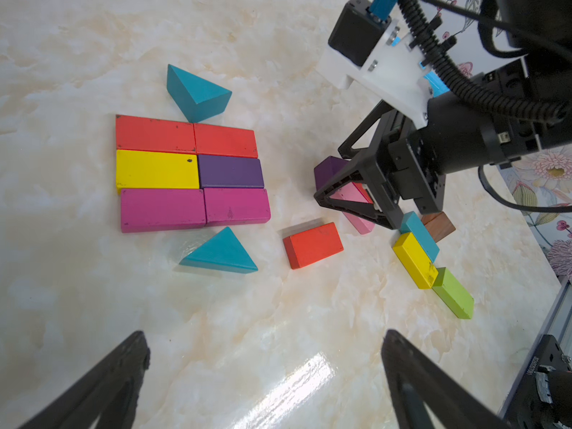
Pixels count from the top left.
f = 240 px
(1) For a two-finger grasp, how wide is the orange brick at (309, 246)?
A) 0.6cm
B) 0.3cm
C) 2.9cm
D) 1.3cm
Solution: C
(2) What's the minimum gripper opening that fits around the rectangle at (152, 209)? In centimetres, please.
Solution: 3.0cm
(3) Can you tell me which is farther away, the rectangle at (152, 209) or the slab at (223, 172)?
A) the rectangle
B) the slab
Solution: B
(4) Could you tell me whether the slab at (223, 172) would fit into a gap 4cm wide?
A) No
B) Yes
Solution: B
